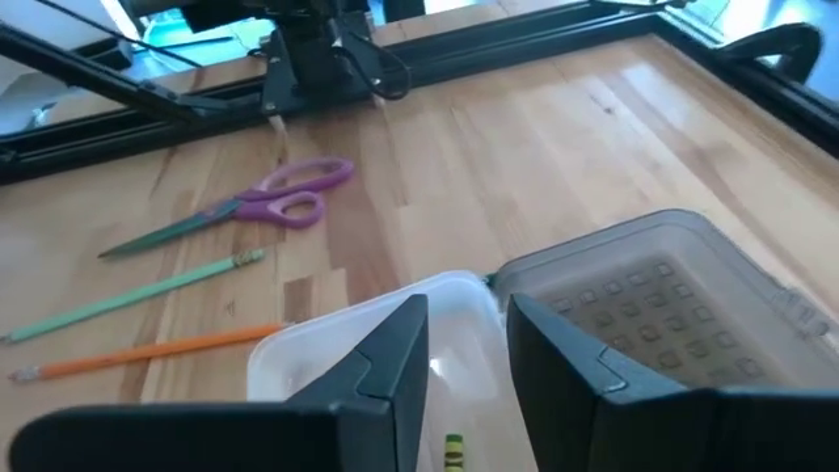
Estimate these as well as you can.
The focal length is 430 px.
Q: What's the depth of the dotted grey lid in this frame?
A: 256 mm
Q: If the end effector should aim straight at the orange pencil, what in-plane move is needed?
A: left by 255 mm / down by 123 mm
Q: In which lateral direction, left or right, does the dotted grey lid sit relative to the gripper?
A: right
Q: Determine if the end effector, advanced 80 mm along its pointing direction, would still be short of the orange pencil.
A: yep
